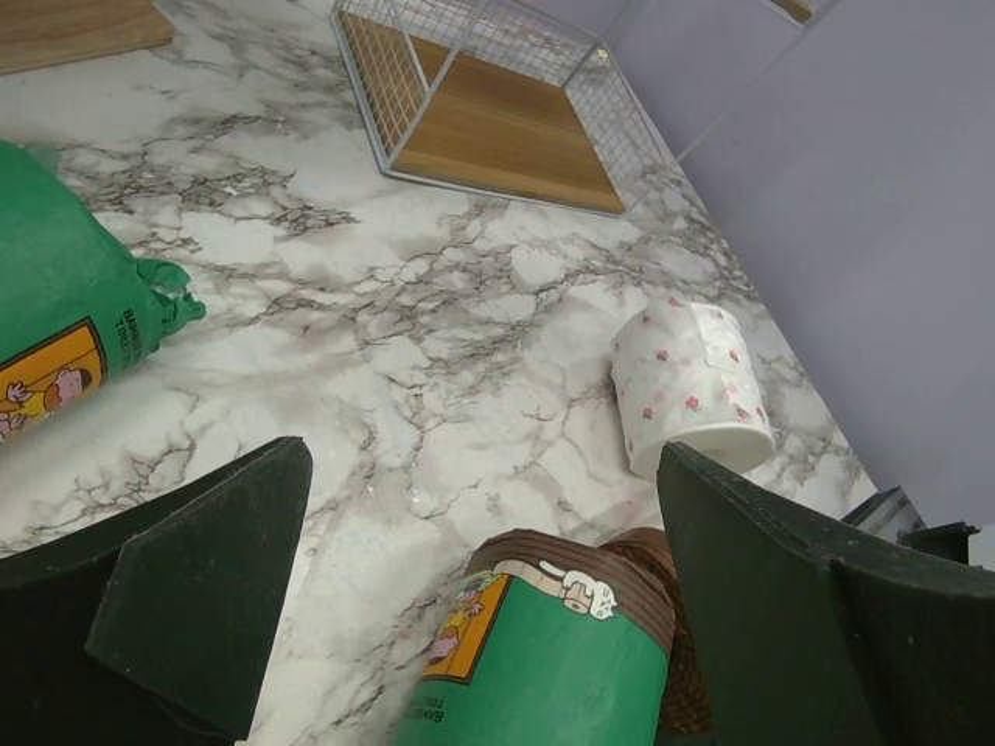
When laying out callouts, which side of the white roll seen at 681,372, right or left, is farther from the gripper?
A) left B) right
B)
Of the green roll seen at 87,310 and the white roll seen at 681,372, is the green roll seen at 87,310 the one that isn't nearer the camera?
A) yes B) no
B)
If the green roll seen at 87,310 were slid straight toward the white roll seen at 681,372, would it move left or right across the image?
A) right B) left
A)
